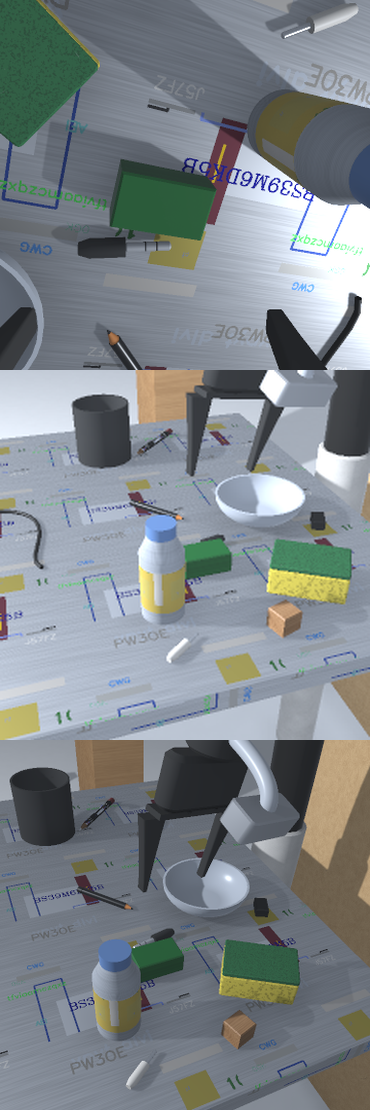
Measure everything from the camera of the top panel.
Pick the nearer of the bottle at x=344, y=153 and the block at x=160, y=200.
The bottle is closer to the camera.

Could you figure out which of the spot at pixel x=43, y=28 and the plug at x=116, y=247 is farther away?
My answer is the plug at x=116, y=247.

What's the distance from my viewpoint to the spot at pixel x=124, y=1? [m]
Roughly 0.20 metres.

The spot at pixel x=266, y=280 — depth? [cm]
I'd say 28 centimetres.

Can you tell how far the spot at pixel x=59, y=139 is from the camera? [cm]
Roughly 22 centimetres.

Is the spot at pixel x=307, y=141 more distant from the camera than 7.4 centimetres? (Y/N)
Y

